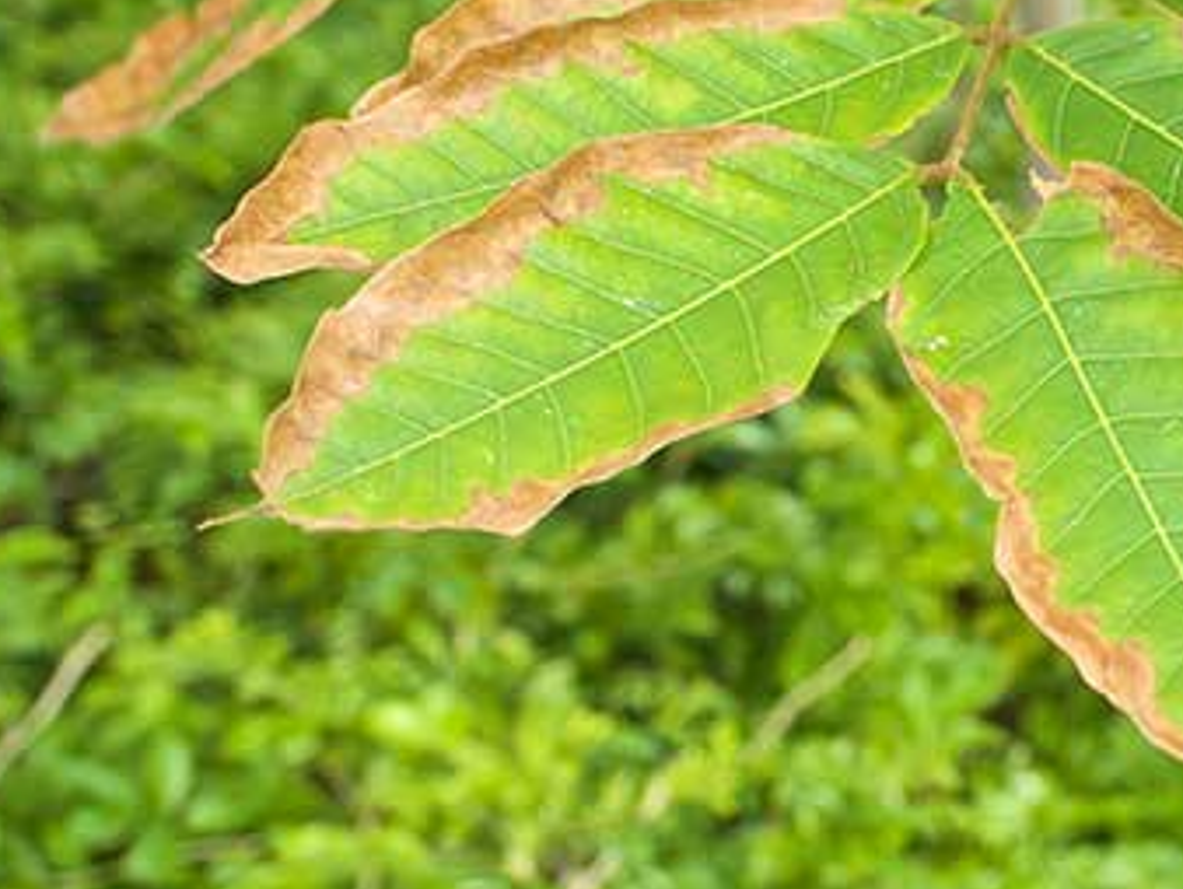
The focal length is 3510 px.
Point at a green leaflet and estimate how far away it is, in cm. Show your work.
Position in the image: (572, 110)
Opposite edges: (222, 229), (950, 26)
Apparent size = sqrt((950 - 222)**2 + (229 - 26)**2) = 756 px
Actual size ~ 12.0 cm
Distance = focal length * actual size / apparent size = 3510 * 12.0 / 756 = 55.7 cm
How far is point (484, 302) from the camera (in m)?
0.53
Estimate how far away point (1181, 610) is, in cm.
51.4
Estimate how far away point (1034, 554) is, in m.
0.52
